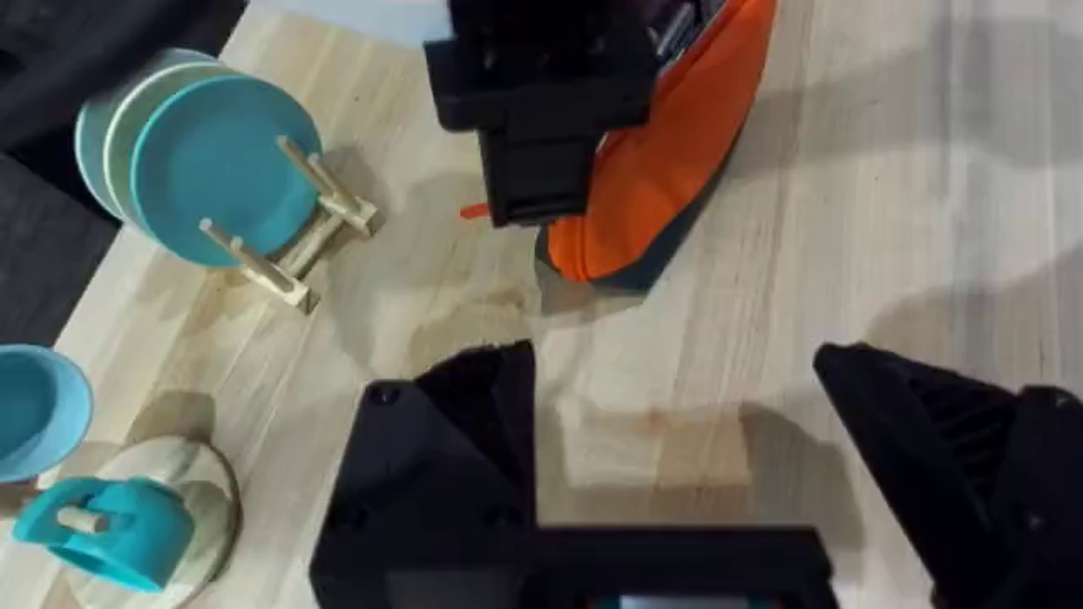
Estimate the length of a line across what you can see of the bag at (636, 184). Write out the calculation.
Actual span ~ 17.6 cm
Edges: (560, 271), (770, 32)
Span in the image = sqrt((770 - 560)**2 + (271 - 32)**2) = 318 px
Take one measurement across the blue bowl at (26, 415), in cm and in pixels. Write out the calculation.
Actual span ~ 5.2 cm
Edges: (46, 347), (46, 469)
Span in the image = 469 - 347 = 122 px
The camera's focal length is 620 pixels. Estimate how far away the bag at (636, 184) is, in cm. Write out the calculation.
Depth = focal length * actual span / span in the image = 620 * 17.6 / 318 = 34.3 cm
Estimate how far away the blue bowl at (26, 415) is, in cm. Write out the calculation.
Depth = focal length * actual span / span in the image = 620 * 5.2 / 122 = 26.4 cm
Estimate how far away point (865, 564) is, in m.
0.299
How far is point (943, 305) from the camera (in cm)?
34.2
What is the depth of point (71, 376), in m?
0.274
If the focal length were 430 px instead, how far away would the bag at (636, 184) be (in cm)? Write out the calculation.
Depth = focal length * actual span / span in the image = 430 * 17.6 / 318 = 23.8 cm
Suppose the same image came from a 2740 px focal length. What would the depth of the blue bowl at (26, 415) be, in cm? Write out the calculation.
Depth = focal length * actual span / span in the image = 2740 * 5.2 / 122 = 116.8 cm
